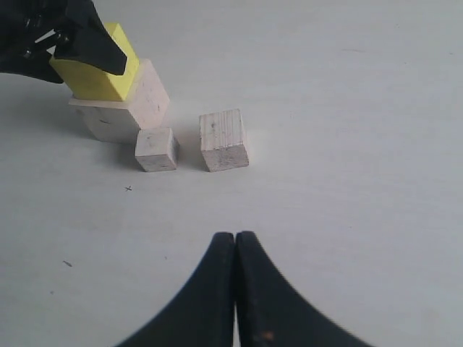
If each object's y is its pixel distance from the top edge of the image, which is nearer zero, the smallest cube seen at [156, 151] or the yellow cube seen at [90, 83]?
the yellow cube
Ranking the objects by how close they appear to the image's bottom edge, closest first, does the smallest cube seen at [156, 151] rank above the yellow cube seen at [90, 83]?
yes
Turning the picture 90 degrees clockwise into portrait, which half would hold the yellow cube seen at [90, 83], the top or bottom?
top
